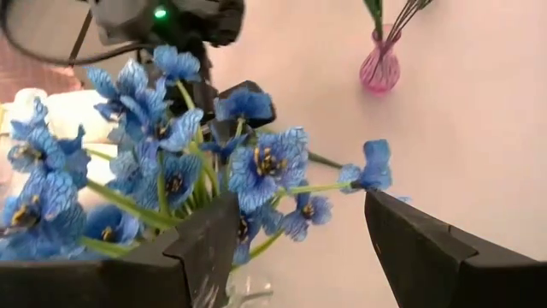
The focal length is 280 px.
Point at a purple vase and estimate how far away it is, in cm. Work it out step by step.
Pixel: (380, 68)
Edges: (368, 55), (399, 65)
Size in the image = sqrt((399 - 368)**2 + (65 - 55)**2) = 33 px
Physical size ~ 5.0 cm
Depth = focal length * physical size / size in the image = 280 * 5.0 / 33 = 42.4 cm
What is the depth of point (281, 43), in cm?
56.5
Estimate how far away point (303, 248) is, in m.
0.383
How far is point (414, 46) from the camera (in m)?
0.492
